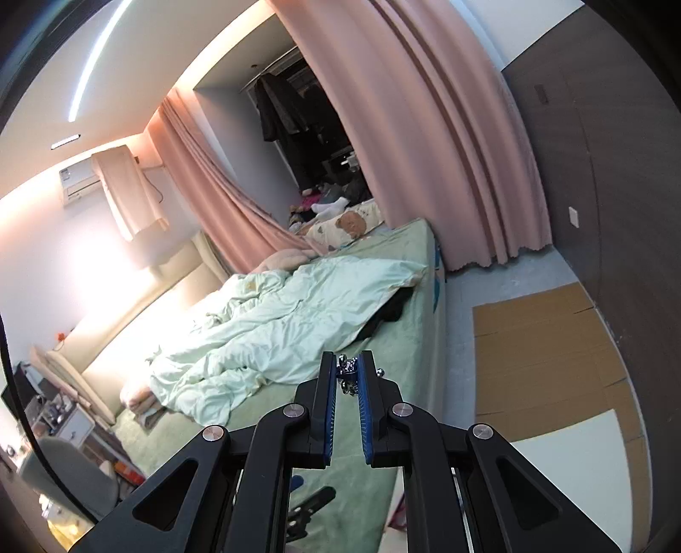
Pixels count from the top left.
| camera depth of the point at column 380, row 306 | 2.7 feet |
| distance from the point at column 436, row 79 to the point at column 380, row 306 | 4.0 feet |
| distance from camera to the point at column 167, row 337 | 4.1 feet |
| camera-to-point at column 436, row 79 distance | 3.2 feet |
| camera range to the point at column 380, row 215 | 5.6 feet |
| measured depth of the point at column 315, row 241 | 6.4 feet |
